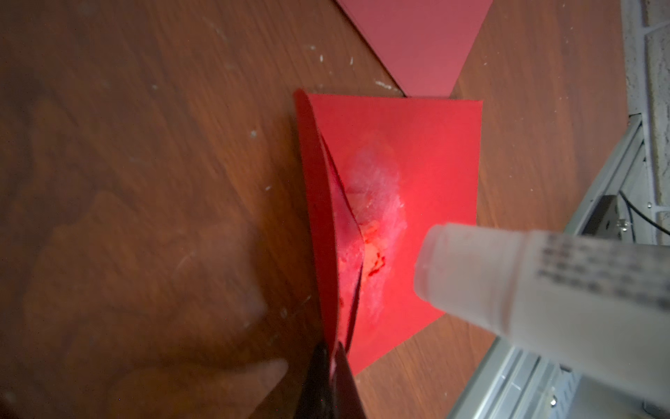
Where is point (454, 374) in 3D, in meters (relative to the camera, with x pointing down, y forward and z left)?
(0.092, 0.143, -0.075)

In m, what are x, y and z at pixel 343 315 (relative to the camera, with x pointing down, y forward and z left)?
(0.038, 0.093, -0.005)

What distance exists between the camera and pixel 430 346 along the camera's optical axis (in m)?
0.131

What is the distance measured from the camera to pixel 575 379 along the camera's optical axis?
9.44 inches

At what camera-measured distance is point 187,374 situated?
0.238 feet

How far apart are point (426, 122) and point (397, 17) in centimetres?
4.6

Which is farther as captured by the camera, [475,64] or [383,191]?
[475,64]

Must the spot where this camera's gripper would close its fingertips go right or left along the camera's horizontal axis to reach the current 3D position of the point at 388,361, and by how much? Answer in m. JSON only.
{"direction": "right", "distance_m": 0.029}

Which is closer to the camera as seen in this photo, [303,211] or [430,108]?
[303,211]

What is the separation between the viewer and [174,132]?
0.227ft

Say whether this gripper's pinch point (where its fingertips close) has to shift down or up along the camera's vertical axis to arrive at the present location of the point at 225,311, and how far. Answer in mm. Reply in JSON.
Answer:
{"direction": "up", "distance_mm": 20}

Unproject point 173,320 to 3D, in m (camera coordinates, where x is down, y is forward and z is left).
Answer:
(0.030, 0.071, 0.047)

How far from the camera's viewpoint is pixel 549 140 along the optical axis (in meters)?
0.190

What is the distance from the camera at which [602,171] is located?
25.6cm

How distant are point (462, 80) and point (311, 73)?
0.314 ft

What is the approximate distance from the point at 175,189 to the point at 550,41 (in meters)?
0.273

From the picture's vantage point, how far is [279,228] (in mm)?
85

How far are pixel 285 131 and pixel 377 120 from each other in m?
0.039

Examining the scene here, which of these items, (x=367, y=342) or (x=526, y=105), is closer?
(x=367, y=342)

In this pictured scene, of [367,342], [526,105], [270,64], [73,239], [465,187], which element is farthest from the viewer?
[526,105]

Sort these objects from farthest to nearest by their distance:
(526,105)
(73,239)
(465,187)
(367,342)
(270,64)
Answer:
(526,105), (465,187), (367,342), (270,64), (73,239)

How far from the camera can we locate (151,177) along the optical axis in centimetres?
6.7

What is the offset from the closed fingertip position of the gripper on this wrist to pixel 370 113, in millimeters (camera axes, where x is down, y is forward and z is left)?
(-89, 1, -16)

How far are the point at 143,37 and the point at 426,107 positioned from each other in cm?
11.0

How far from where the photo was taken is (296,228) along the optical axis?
0.290 feet

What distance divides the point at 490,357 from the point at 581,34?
10.91 inches

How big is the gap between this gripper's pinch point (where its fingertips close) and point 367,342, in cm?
1.8
